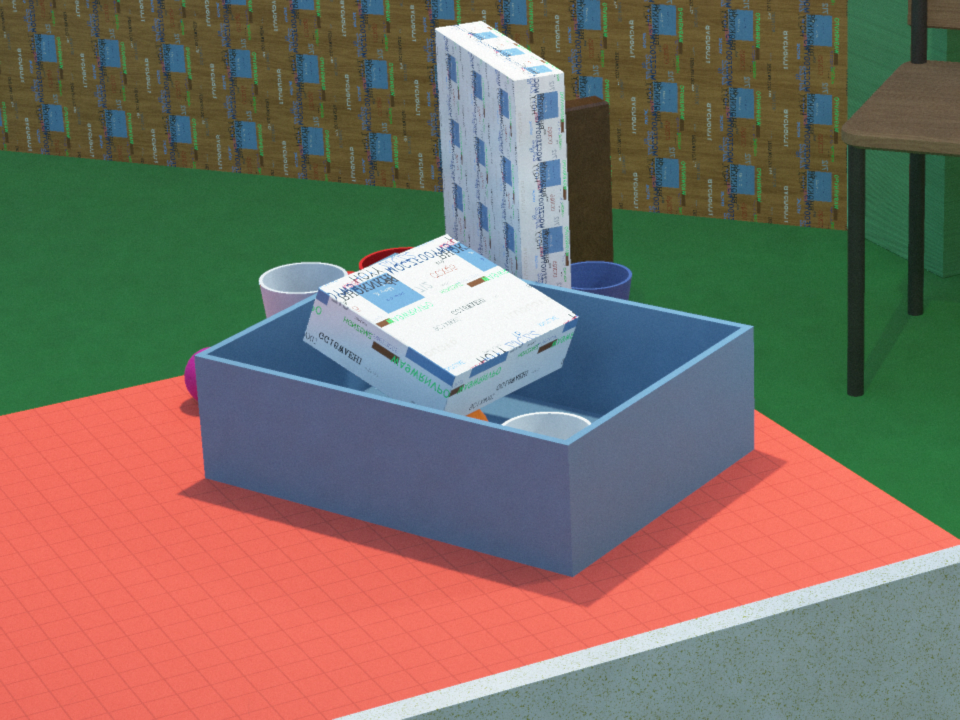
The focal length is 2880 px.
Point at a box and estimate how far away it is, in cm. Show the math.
Location: (504, 152)
Edges: (498, 32), (510, 273)
Span in the image = √((510 − 498)² + (273 − 32)²) = 241 px
Actual span ≈ 23.6 cm
Distance from the camera = focal length × actual span / span in the image = 2880 × 23.6 / 241 = 282.0 cm
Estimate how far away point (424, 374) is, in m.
2.494
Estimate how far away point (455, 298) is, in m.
2.589
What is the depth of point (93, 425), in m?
2.737
